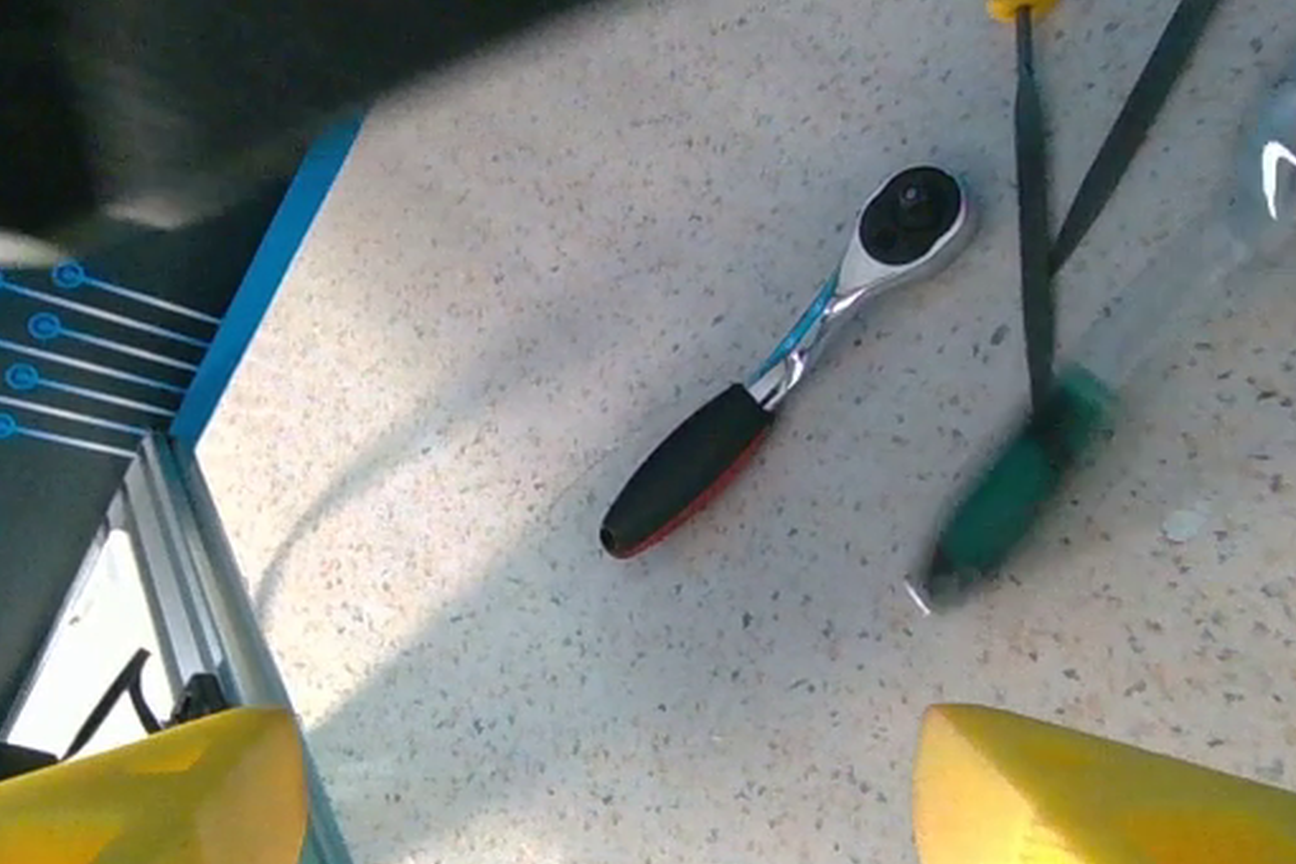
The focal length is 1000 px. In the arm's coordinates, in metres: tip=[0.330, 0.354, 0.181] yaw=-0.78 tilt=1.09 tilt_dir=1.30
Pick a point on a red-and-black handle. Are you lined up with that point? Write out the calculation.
Red-and-black handle: at (707, 448)
Going straight down, the gripper lands at: (1163, 795)
Gap right in the image ≈ -0.100 m
Gap up in the image ≈ 0.100 m
Image right, in the arm's axes = (cos(yaw), sin(yaw)) = (cos(-0.78), sin(-0.78)) = (0.711, -0.703)
Image up, in the arm's axes = (-sin(yaw), cos(yaw)) = (0.703, 0.711)
Move = gap right × image right + gap up × image up = -0.100 × (0.711, -0.703) + 0.100 × (0.703, 0.711) = (-0.001, 0.141) m
Goal = tip + move = (0.330, 0.354) + (-0.001, 0.141) = (0.329, 0.495) m
Length of the move = √((-0.001)² + 0.141²) = 0.141 m
Lined up (within 0.02 m)? 0.141 ≥ 0.02, so no
